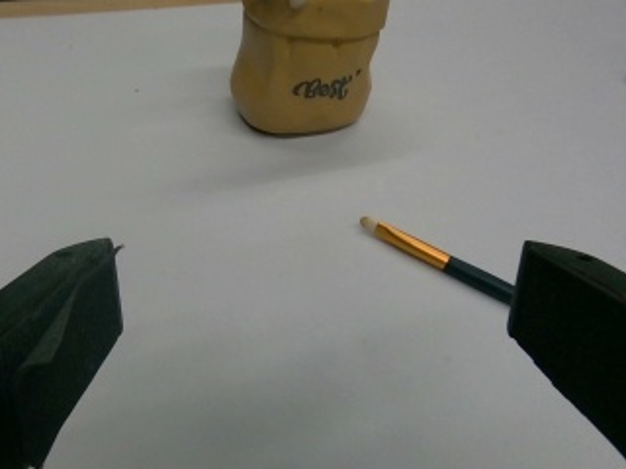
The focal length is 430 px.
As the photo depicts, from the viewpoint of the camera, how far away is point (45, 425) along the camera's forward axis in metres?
0.06

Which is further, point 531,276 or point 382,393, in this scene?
point 382,393

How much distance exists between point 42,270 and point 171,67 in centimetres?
26.3

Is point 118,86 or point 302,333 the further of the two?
point 118,86

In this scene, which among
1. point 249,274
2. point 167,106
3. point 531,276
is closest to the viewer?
point 531,276

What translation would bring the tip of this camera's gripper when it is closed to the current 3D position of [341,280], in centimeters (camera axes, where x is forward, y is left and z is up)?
(7.2, -1.3, -1.2)

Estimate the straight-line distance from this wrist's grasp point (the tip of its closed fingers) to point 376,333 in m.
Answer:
0.07

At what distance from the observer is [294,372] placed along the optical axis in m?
0.15

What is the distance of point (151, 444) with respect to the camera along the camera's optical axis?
5.12 inches

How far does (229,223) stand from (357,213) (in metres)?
0.06

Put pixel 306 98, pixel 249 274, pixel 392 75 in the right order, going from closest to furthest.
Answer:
pixel 249 274
pixel 306 98
pixel 392 75

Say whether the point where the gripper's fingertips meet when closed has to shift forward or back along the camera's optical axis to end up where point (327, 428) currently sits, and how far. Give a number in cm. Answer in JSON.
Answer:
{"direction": "forward", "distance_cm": 2.8}

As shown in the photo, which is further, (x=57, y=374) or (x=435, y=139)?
(x=435, y=139)

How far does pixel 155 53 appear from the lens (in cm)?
30.7

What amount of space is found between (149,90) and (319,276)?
0.18m

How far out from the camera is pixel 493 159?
263 millimetres

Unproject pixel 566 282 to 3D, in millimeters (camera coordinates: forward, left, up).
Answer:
(83, -47, -9)

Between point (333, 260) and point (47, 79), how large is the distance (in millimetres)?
231

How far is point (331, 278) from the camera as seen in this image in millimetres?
185

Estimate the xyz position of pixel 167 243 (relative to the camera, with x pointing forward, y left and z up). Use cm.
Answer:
(18.6, 6.6, -0.4)

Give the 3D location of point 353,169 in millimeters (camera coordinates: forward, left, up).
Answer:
(240, -22, 37)

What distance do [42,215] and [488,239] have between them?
21.3 centimetres

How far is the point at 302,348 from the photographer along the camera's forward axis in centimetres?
16.1

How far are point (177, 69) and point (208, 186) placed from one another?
12.9 centimetres

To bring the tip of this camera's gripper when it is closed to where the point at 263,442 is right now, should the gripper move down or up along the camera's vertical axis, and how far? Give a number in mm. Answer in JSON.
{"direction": "down", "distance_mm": 60}

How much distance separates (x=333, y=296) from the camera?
180mm

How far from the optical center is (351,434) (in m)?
0.14
